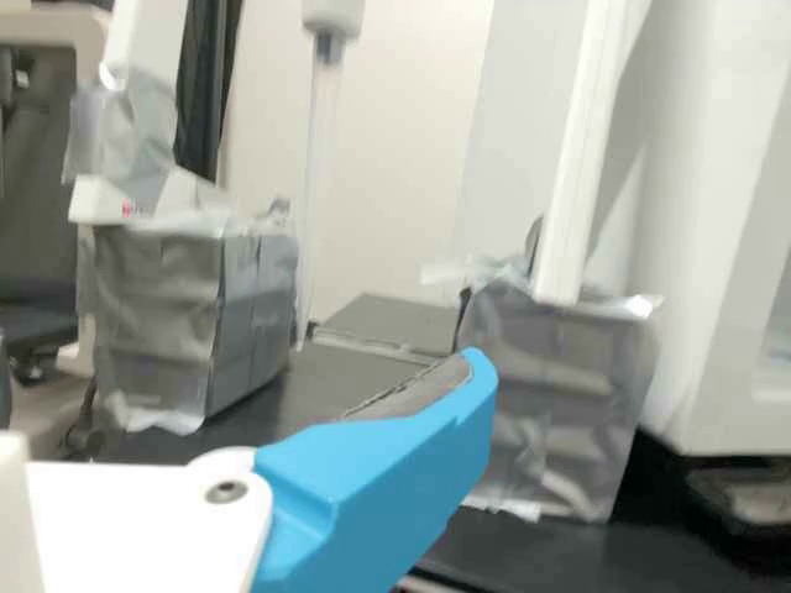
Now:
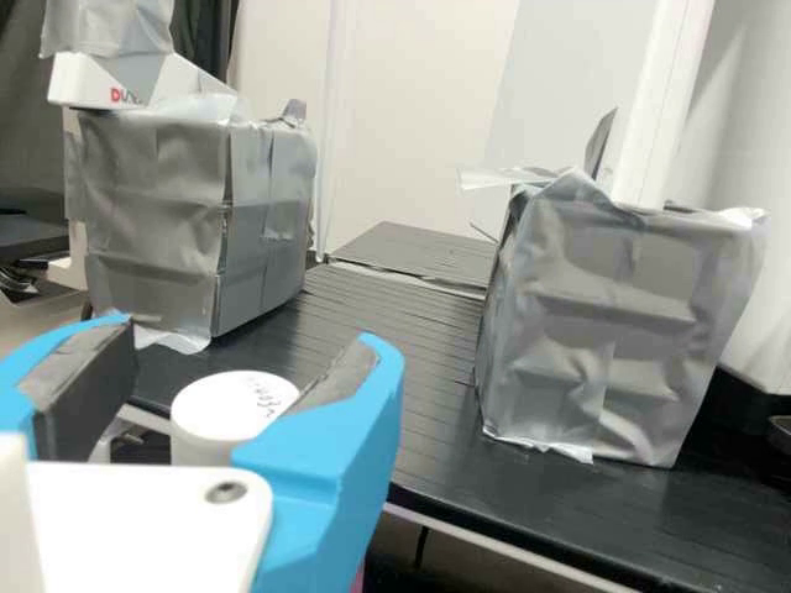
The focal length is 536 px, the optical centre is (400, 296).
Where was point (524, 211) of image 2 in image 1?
[468, 304]
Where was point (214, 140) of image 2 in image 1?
[210, 247]
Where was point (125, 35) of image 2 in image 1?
[135, 161]
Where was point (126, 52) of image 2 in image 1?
[135, 175]
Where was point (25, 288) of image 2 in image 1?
[31, 372]
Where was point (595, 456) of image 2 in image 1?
[540, 515]
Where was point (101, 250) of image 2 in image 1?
[109, 341]
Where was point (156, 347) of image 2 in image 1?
[155, 430]
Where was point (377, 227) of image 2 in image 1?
[358, 299]
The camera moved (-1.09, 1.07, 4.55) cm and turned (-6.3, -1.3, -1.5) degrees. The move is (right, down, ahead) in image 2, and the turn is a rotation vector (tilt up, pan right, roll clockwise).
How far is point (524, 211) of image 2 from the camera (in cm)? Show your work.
In image 1: (468, 304)
Lens distortion: small
Without the rotation = (468, 304) rotated by (6.3, 1.3, 1.5) degrees = (481, 247)
Parallax in x = 481 − 524 = -43 px
Pixels from centre = 481 − 400 = 81 px
Depth = (focal length × move right − pixels from centre × move ahead) ÷ parallax = (536 × (-1.09) − 81 × 4.55) ÷ (-43) = (-584.24 − 368.55) ÷ (-43) = -952.79 ÷ (-43) = 22.2 cm
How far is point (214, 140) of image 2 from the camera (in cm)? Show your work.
In image 1: (210, 247)
Lens distortion: small
Without the rotation = (210, 247) rotated by (6.3, 1.3, 1.5) degrees = (223, 182)
Parallax in y = 182 − 140 = 42 px
Pixels from centre = 182 − 296 = -114 px
Depth = (focal length × move down − pixels from centre × move ahead) ÷ parallax = (536 × 1.07 − (-114) × 4.55) ÷ 42 = (573.52 − (-518.7)) ÷ 42 = 1092.22 ÷ 42 = 26.0 cm
